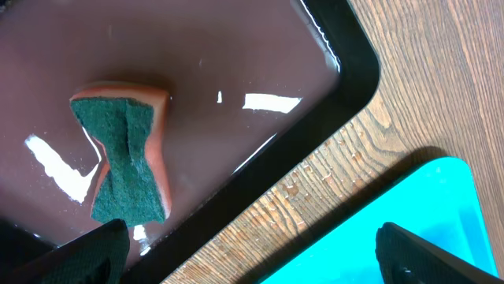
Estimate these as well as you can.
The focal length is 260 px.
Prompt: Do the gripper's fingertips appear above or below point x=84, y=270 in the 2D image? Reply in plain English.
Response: The gripper's fingertips appear above point x=84, y=270 in the 2D image.

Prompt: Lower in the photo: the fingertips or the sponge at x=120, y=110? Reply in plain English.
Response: The fingertips are lower in the photo.

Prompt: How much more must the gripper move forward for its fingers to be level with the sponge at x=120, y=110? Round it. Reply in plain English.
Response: The sponge at x=120, y=110 lies ahead of the gripper tips, along the gripper axis, by 3 in.

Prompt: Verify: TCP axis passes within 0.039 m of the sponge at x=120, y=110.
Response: No.

